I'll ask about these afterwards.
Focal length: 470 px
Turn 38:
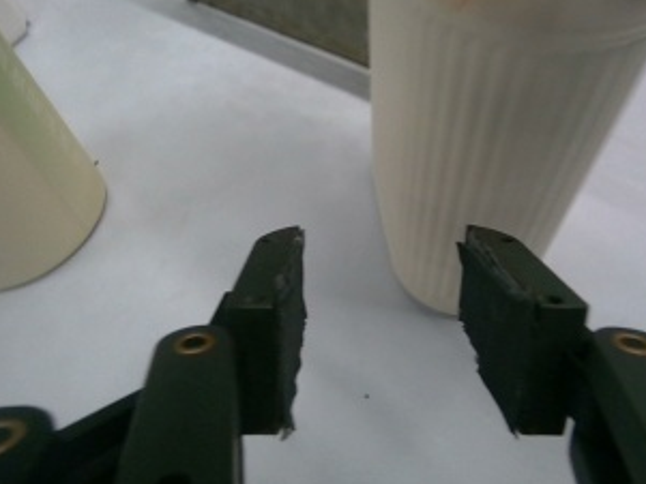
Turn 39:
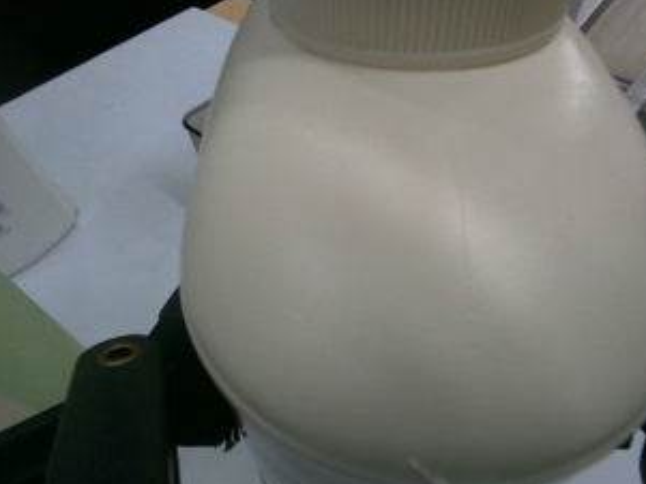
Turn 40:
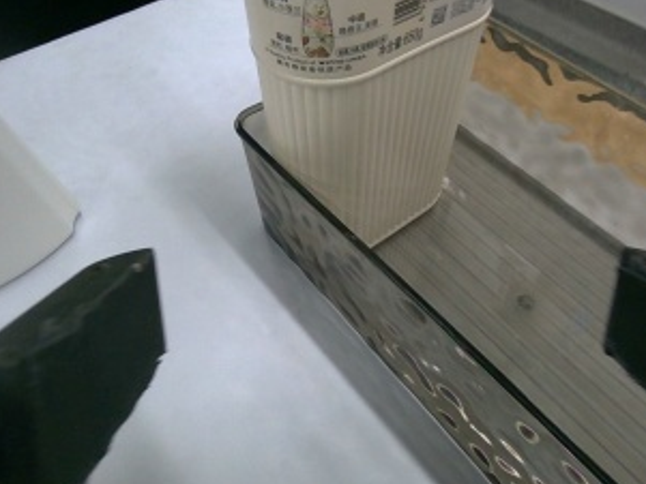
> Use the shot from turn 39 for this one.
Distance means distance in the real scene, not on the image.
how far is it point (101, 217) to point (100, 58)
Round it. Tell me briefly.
The distance of point (101, 217) from point (100, 58) is about 24 centimeters.
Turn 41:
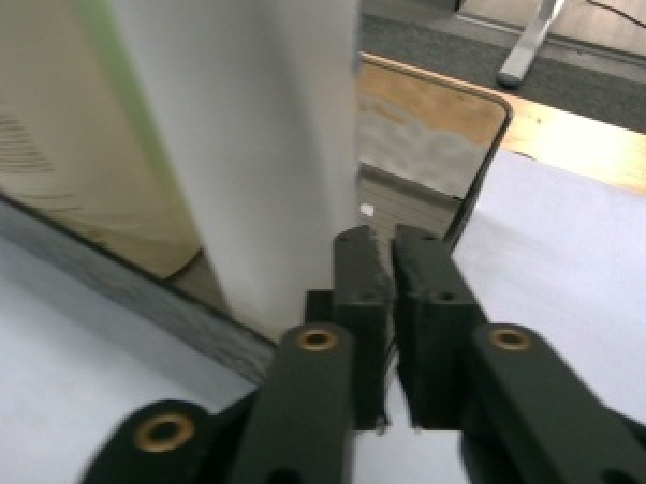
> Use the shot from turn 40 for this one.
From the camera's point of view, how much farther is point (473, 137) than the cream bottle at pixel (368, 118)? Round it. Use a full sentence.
Depth-wise, point (473, 137) exceeds the cream bottle at pixel (368, 118) by 13 centimeters.
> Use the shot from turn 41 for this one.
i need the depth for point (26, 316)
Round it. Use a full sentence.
Relative to the camera, point (26, 316) sits at a depth of 25 centimeters.
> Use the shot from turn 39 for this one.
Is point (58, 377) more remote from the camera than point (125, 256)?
no
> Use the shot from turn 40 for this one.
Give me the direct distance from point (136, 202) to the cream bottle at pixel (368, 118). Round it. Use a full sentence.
In the real scene, point (136, 202) and the cream bottle at pixel (368, 118) are separated by 17 centimeters, point to point.
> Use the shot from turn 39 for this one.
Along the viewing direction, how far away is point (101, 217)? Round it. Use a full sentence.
Relative to the camera, point (101, 217) sits at a depth of 37 centimeters.
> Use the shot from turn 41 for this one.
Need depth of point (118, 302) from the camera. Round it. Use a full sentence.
From where the picture was taken, point (118, 302) is about 24 centimeters away.
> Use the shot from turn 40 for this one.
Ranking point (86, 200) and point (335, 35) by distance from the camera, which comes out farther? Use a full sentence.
Comparing point (335, 35) and point (86, 200), the more distant object is point (86, 200).
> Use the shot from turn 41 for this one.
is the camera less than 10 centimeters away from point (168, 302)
no
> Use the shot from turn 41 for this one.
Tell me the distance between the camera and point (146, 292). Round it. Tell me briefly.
The image puts point (146, 292) at a depth of 19 centimeters.
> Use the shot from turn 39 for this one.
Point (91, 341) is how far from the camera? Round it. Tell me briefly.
The distance from the camera to point (91, 341) is 31 centimeters.
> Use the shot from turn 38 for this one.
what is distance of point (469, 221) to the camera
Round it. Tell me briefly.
The depth of point (469, 221) is 12 centimeters.
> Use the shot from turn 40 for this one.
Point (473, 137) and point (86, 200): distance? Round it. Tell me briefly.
The distance separating point (473, 137) and point (86, 200) is roughly 24 centimeters.
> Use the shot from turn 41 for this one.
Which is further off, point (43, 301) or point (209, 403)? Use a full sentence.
Comparing point (43, 301) with point (209, 403), the object at greater depth is point (43, 301).
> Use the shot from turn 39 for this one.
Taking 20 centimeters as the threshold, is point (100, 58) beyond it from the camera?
yes
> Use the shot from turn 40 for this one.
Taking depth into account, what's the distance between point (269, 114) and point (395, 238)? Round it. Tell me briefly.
Point (269, 114) and point (395, 238) sit about 11 centimeters from each other.
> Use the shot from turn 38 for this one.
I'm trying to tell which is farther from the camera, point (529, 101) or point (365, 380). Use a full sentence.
When point (529, 101) and point (365, 380) are compared by camera distance, the farther is point (365, 380).
